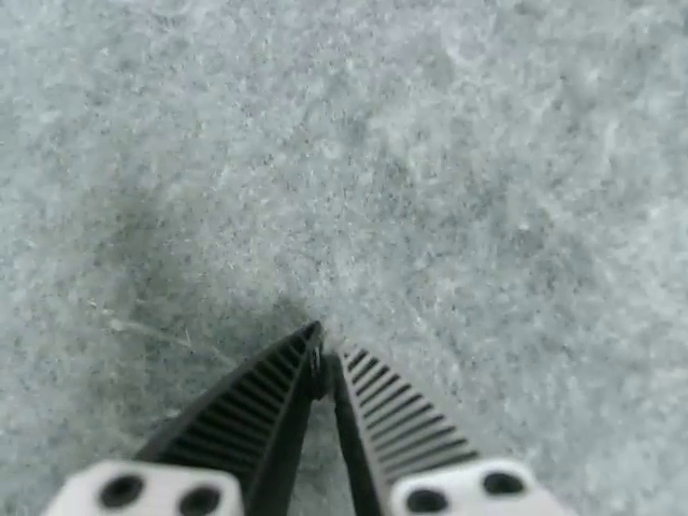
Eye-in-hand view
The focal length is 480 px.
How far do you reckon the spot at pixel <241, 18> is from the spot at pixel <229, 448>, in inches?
5.3 in

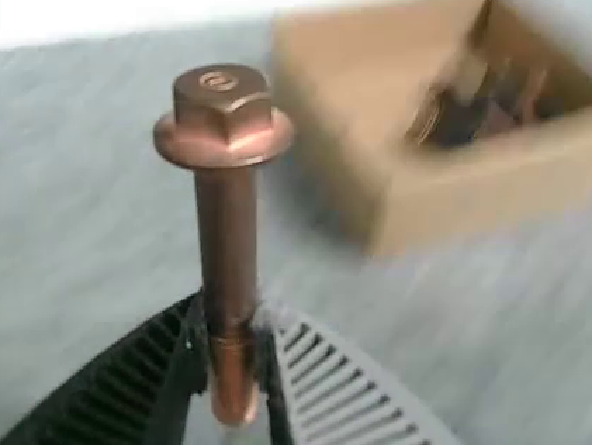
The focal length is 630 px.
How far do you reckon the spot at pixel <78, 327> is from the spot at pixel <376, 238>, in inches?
5.8 in

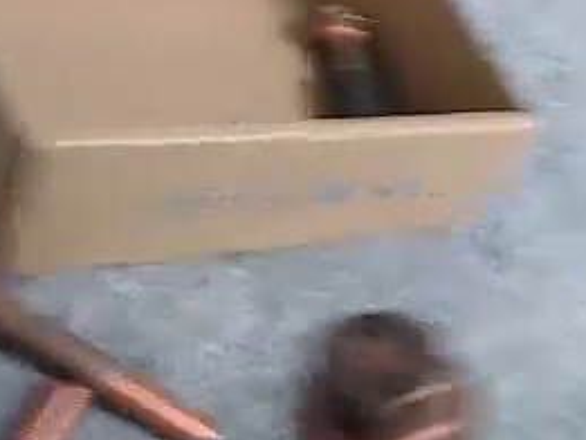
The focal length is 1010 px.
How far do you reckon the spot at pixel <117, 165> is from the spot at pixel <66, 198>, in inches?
0.5 in

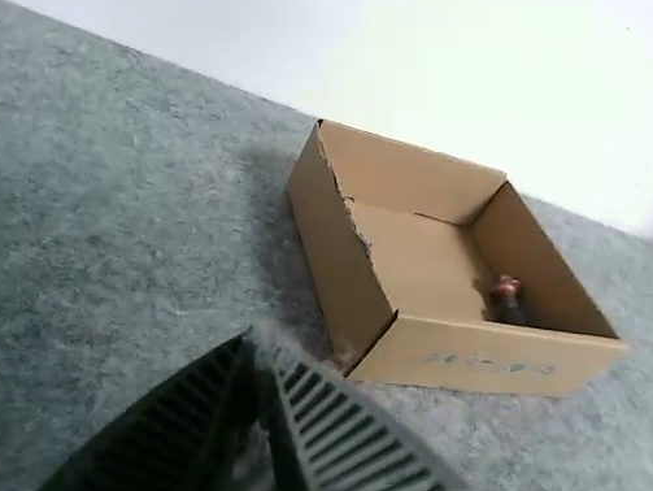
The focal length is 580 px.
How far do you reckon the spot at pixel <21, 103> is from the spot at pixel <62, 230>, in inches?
4.1 in

